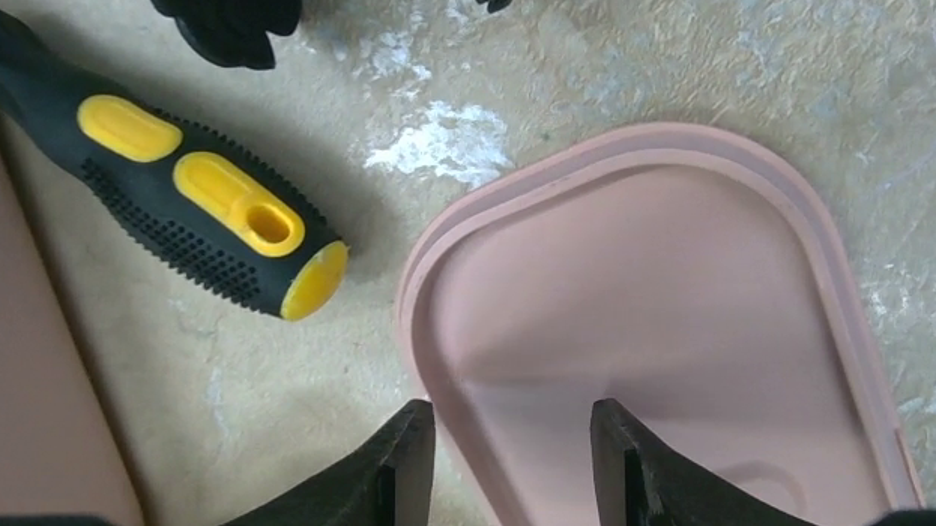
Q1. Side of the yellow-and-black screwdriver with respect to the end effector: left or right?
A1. left

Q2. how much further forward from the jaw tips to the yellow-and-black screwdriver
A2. 1.9 centimeters

